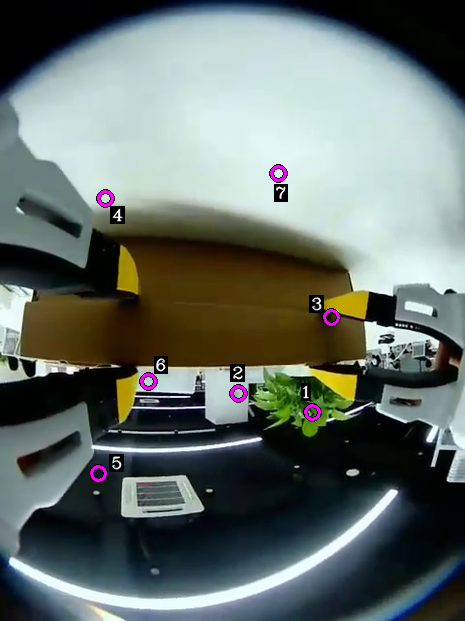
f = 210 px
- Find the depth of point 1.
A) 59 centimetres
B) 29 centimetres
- A) 59 centimetres
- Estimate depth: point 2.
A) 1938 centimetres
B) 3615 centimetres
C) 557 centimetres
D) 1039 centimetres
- C) 557 centimetres
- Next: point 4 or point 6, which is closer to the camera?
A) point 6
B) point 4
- B) point 4
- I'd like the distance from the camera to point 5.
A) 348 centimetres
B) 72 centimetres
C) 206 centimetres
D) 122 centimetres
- C) 206 centimetres
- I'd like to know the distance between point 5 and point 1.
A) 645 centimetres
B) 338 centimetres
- B) 338 centimetres
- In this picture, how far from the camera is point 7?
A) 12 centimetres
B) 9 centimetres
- B) 9 centimetres
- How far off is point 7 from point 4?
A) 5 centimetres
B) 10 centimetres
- B) 10 centimetres
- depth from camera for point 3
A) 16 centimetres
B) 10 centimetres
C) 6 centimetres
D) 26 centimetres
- A) 16 centimetres
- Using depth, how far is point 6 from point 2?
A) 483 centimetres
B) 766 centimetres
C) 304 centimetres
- A) 483 centimetres
